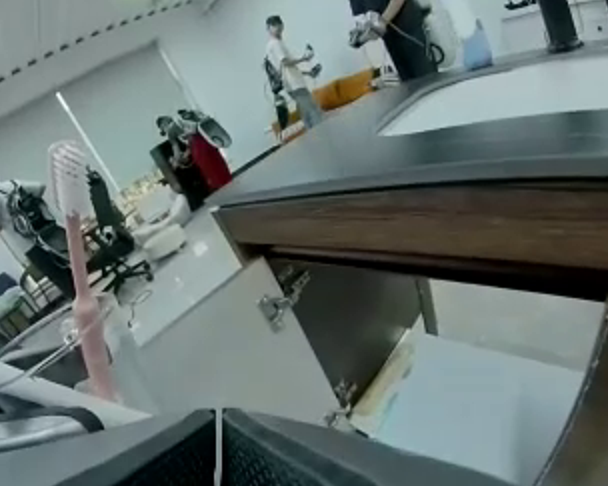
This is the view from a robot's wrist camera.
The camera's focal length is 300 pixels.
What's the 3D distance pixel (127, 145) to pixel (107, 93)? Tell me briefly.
Somewhere around 0.83 m.
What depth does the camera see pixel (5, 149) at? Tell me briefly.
2.58 m, roughly.
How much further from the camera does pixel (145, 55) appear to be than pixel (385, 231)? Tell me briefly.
Something like 3.50 m.
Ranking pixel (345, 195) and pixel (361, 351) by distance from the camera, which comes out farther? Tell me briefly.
Pixel (361, 351), I'd say.
